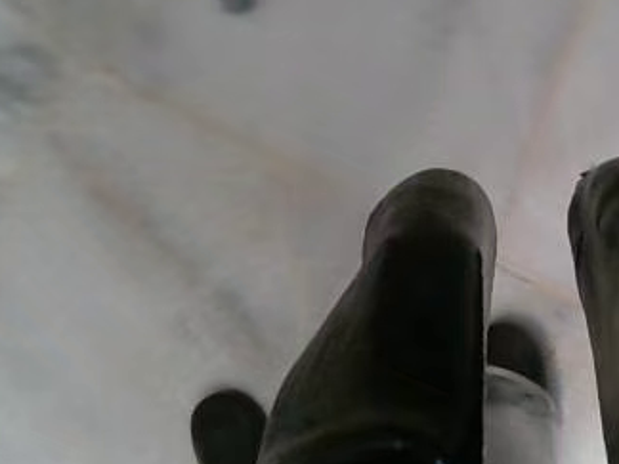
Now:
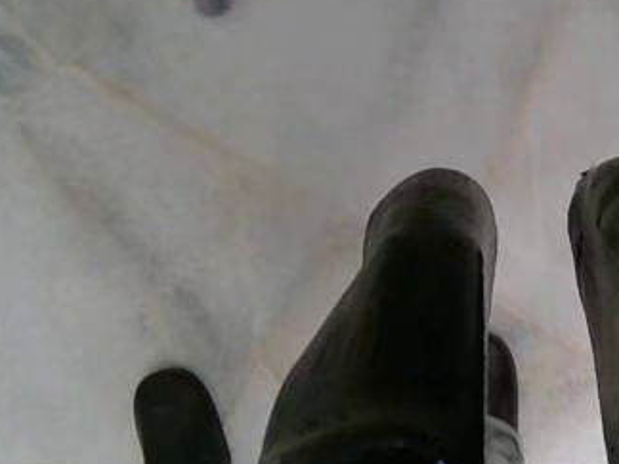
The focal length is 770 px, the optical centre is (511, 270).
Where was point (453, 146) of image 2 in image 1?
[484, 126]
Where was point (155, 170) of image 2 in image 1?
[189, 172]
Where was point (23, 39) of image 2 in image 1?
[48, 48]
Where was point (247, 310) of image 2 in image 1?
[290, 307]
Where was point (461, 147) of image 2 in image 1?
[491, 127]
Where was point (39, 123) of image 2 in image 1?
[68, 131]
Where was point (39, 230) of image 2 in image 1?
[74, 239]
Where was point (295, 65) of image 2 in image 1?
[324, 58]
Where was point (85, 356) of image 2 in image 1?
[128, 363]
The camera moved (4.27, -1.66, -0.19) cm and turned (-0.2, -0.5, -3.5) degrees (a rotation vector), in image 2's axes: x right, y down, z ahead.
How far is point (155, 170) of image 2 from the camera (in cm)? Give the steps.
Same point in image 1: (189, 172)
Lens distortion: small
Corrected for the turn = (189, 172) rotated by (0.2, 0.5, 3.5) degrees = (203, 150)
Shift in x = 203 - 155 = 48 px
Pixels from centre = 203 - 511 = -308 px
Depth = (focal length * move right - pixels from centre * move ahead) / shift = (770 * 4.27 - (-308) * (-0.19)) / 48 = (3287.9 - 58.52) / 48 = 3229.38 / 48 = 67.3 cm
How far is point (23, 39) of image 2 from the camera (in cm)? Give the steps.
Same point in image 1: (48, 48)
Lens distortion: small
Corrected for the turn = (48, 48) rotated by (0.2, 0.5, 3.5) degrees = (71, 19)
Shift in x = 71 - 23 = 48 px
Pixels from centre = 71 - 511 = -440 px
Depth = (focal length * move right - pixels from centre * move ahead) / shift = (770 * 4.27 - (-440) * (-0.19)) / 48 = (3287.9 - 83.6) / 48 = 3204.3 / 48 = 66.8 cm
